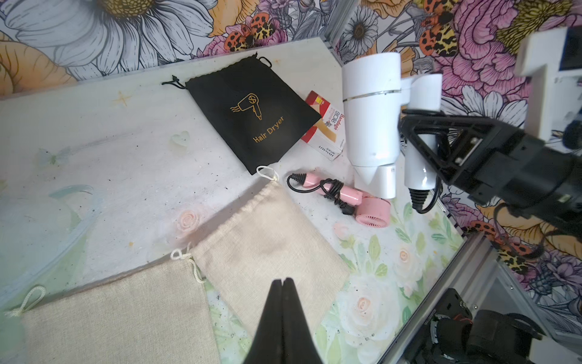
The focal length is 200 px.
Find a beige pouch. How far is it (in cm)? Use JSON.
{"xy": [267, 244], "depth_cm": 39.0}
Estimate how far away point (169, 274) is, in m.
0.323
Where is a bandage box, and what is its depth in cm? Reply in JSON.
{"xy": [324, 137], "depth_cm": 47.4}
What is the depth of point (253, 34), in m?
0.555
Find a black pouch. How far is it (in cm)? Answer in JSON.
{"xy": [253, 109], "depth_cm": 48.0}
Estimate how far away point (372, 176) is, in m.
0.260
